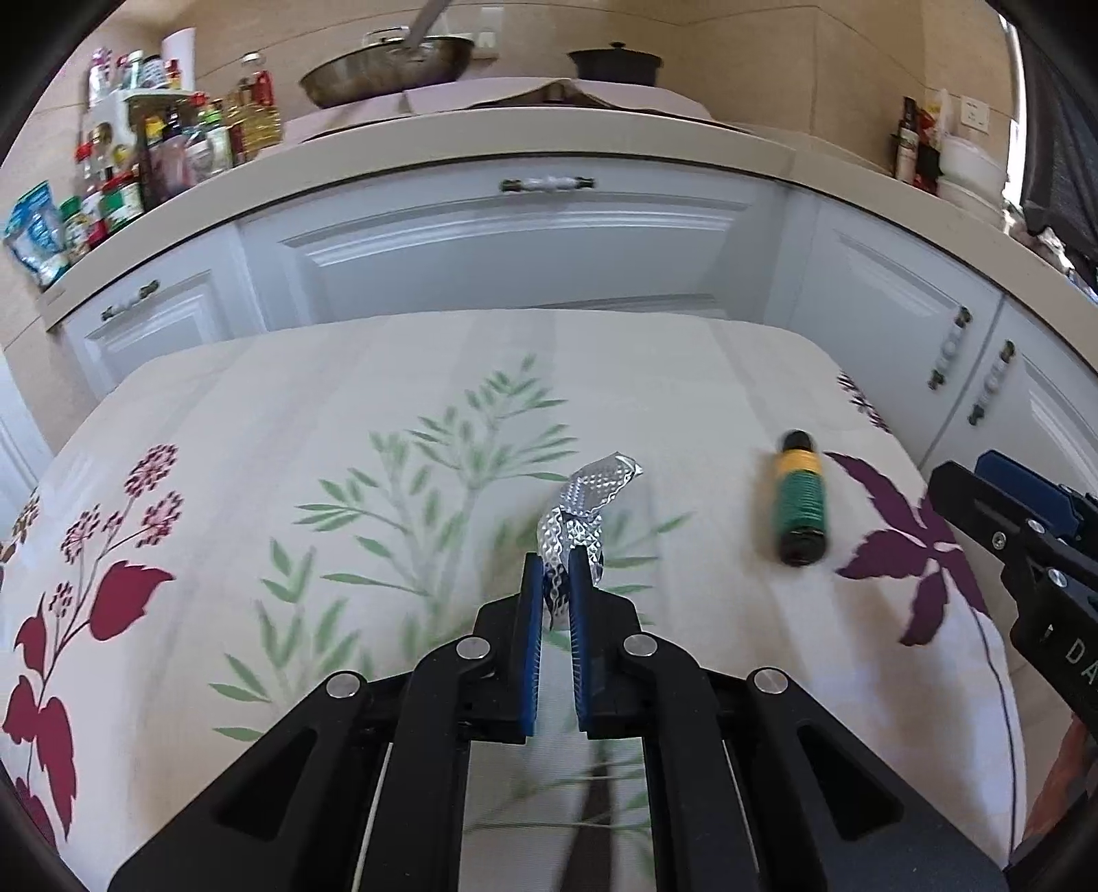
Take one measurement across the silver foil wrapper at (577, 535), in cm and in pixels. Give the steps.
Actual size ~ 2.3 cm
Edge pixels: (540, 521), (601, 545)
Size in pixels = sqrt((601 - 540)**2 + (545 - 521)**2) = 66 px
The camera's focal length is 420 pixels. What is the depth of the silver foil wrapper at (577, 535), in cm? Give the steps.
Depth = focal length * actual size / size in pixels = 420 * 2.3 / 66 = 14.6 cm
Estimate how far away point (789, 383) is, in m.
0.25
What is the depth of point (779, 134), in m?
0.55
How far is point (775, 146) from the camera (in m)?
0.43
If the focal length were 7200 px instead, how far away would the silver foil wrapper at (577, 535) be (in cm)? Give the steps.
Depth = focal length * actual size / size in pixels = 7200 * 2.3 / 66 = 250.9 cm
